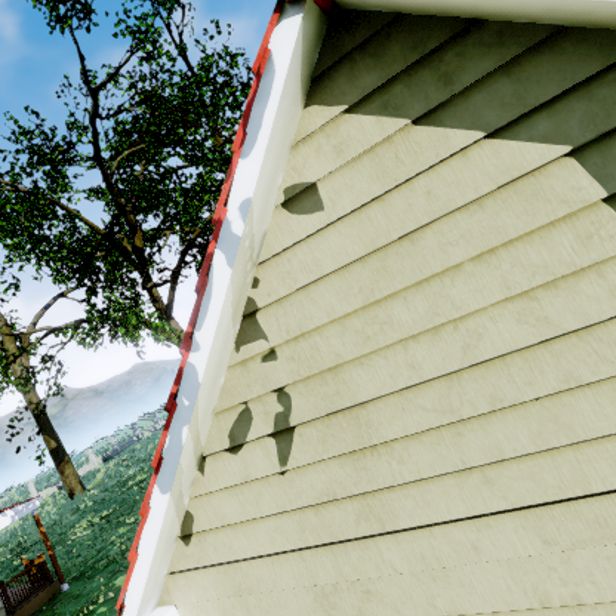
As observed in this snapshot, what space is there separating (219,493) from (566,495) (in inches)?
82.4

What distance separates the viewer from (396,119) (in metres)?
2.46

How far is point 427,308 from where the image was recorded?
258 cm

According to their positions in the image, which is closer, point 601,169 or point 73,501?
point 601,169

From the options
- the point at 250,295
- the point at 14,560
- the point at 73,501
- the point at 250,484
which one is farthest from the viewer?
the point at 73,501

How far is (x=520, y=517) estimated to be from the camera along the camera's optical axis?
2.61 m

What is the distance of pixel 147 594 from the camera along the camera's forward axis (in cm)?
348

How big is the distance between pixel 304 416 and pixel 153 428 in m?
51.6

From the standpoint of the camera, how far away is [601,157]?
219 cm

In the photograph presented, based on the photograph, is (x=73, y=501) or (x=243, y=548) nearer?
(x=243, y=548)

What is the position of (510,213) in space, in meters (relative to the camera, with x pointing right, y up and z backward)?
(0.95, 0.46, -2.36)

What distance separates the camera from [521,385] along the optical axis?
2483 mm

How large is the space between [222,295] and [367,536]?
1.69 metres

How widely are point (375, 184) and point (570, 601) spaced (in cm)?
230

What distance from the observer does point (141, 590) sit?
3.39 meters

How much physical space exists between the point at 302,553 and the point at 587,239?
8.10 feet

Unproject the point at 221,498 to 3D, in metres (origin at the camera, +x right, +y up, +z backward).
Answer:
(-0.62, -1.33, -3.35)

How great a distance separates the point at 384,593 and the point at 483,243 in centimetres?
212

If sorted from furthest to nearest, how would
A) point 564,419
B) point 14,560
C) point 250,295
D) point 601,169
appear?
1. point 14,560
2. point 250,295
3. point 564,419
4. point 601,169

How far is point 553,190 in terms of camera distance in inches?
89.7

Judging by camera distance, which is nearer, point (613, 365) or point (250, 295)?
point (613, 365)

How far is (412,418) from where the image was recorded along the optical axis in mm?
2722

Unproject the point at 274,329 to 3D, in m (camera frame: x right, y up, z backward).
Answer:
(-0.22, -0.12, -2.95)
